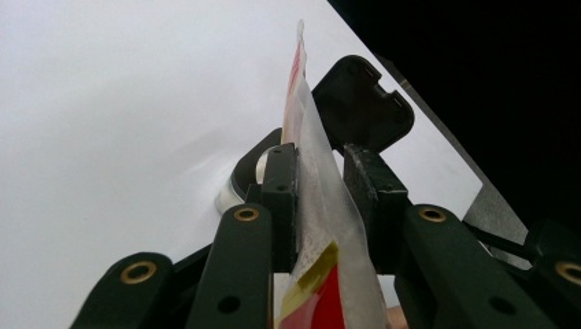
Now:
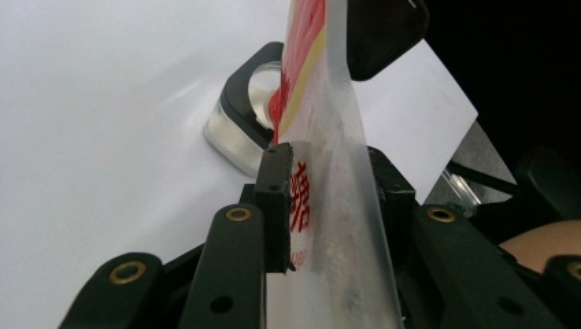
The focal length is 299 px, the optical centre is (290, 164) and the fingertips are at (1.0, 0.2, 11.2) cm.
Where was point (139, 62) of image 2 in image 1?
[163, 139]
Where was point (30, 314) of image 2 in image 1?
out of view
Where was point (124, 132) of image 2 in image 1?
[144, 201]
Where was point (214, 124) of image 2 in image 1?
[224, 197]
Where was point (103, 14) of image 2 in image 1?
[137, 99]
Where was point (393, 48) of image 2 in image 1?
[391, 134]
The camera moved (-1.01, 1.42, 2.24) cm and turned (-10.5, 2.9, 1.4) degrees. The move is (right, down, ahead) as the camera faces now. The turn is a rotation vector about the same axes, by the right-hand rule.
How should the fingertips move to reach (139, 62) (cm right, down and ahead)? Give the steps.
Match in image 1: (163, 139)
Lens distortion: small
Without the rotation = (163, 139) rotated by (10.5, -2.9, -1.4) degrees = (139, 85)
Parallax in y = 85 − 62 = 23 px
Pixels from centre = 85 − 164 = -79 px
Depth = (focal length × move down − pixels from centre × move ahead) ÷ parallax = (299 × 1.42 − (-79) × 2.24) ÷ 23 = (424.58 − (-176.96)) ÷ 23 = 601.54 ÷ 23 = 26.2 cm
Right of the camera ≈ -13.4 cm
Down from the camera ≈ -9.1 cm
Offset = (right, down, depth) − fingertips = (-13.4, -9.1, 26.2) − (1.0, 0.2, 11.2) = (-14.4, -9.3, 15.0) cm
Between the fingers? no
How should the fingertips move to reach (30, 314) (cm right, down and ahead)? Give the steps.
Match in image 1: out of view, so can't triangulate
Estimated depth ≈ 18.9 cm
Right of the camera ≈ -16.6 cm
Down from the camera ≈ 9.6 cm
Offset = (right, down, depth) − fingertips = (-16.6, 9.6, 18.9) − (1.0, 0.2, 11.2) = (-17.6, 9.4, 7.7) cm
Between the fingers? no
